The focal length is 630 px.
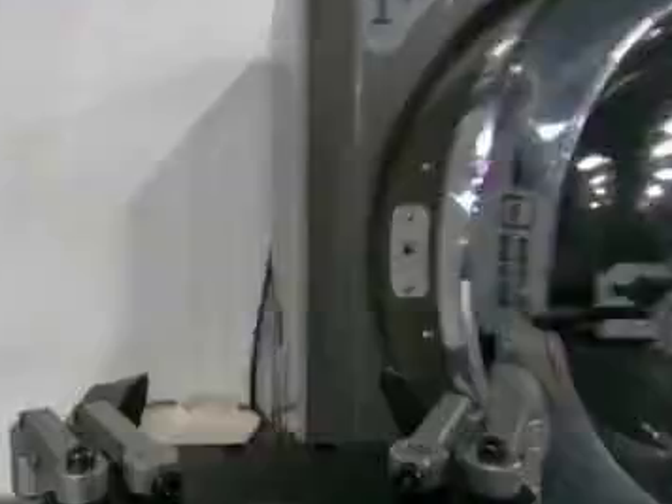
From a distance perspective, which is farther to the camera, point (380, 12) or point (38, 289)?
point (38, 289)

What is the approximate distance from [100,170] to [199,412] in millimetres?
536

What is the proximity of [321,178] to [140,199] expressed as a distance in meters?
0.777

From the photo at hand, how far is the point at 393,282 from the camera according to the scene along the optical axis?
1.941 ft

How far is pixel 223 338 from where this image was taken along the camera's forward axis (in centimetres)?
126.6

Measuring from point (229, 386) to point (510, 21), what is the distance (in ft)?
2.983

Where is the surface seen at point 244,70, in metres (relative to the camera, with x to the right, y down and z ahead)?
(-0.196, -0.383, 1.298)

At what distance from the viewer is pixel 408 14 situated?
0.580m

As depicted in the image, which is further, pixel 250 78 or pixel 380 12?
pixel 250 78

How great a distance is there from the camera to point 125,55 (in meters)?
1.269

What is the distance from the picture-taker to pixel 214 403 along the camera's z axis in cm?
124.5

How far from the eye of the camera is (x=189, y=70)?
1284 millimetres

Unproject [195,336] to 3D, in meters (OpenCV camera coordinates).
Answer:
(-0.291, 0.174, 1.257)

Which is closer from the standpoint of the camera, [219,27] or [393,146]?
[393,146]

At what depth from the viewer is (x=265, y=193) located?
129.4cm

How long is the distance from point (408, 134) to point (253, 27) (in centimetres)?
84.6

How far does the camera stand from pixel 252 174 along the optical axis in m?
1.291

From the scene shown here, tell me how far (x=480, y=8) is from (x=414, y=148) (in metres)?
0.139

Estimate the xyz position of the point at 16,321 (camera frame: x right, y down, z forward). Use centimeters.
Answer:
(-66.0, 14.5, 120.6)

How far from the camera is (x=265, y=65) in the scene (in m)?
1.304

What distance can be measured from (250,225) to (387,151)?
743mm
